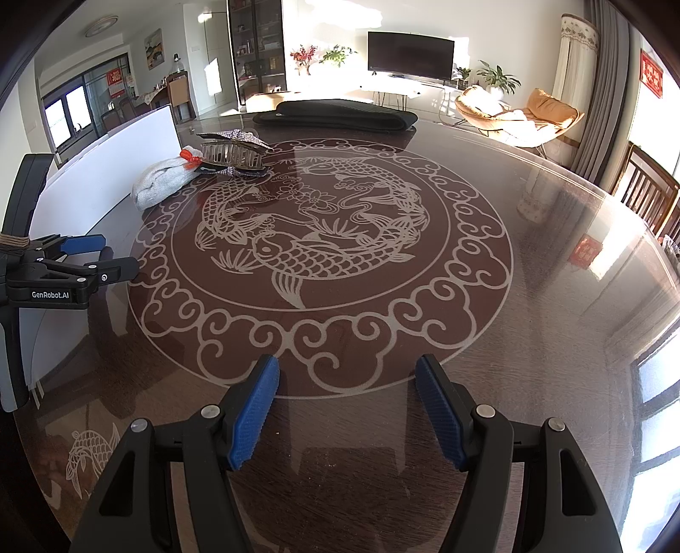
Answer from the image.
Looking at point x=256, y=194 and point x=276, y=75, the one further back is point x=276, y=75.
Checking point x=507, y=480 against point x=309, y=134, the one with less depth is point x=507, y=480.
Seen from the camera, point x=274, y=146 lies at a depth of 32 cm.
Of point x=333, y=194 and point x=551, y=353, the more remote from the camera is point x=333, y=194.
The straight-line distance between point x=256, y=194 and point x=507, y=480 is 27 cm.
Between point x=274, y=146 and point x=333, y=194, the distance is 17 cm.
